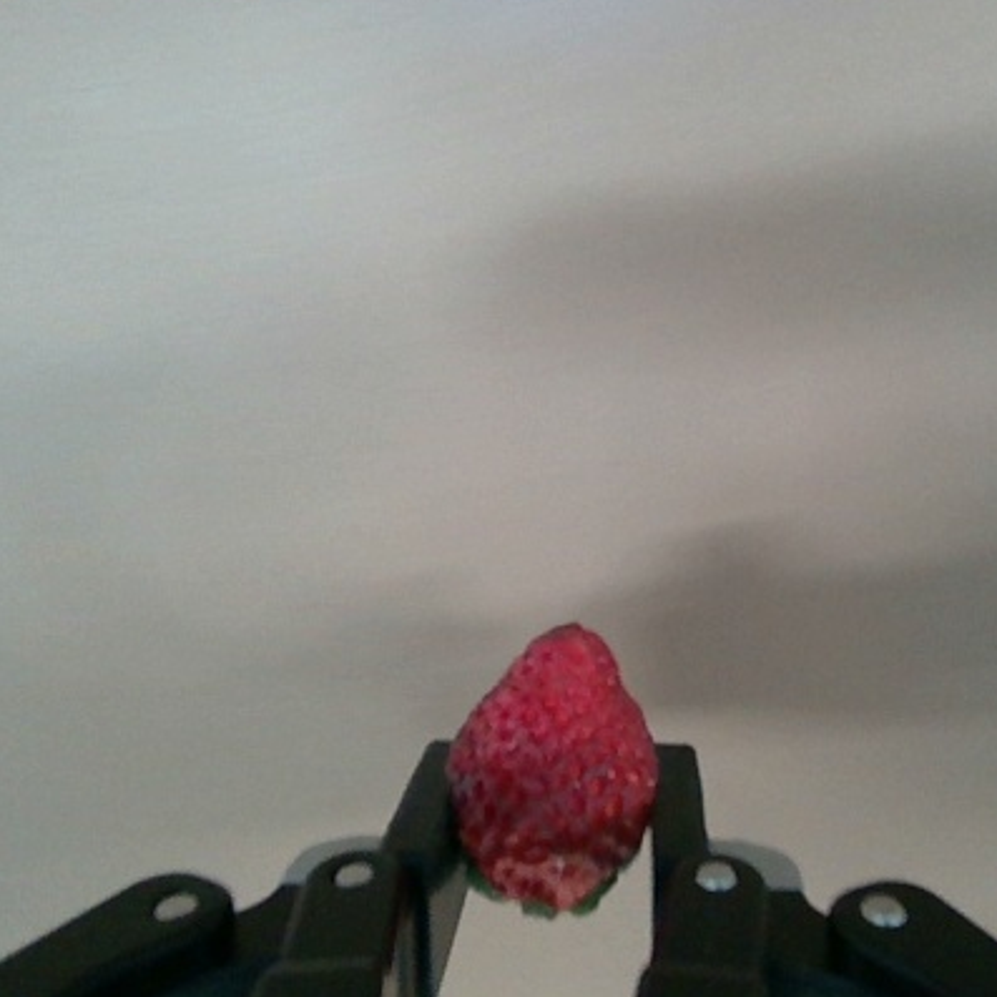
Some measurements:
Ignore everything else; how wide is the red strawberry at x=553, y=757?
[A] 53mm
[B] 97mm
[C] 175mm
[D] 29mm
[D] 29mm

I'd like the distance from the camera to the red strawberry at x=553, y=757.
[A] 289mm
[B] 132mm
[B] 132mm

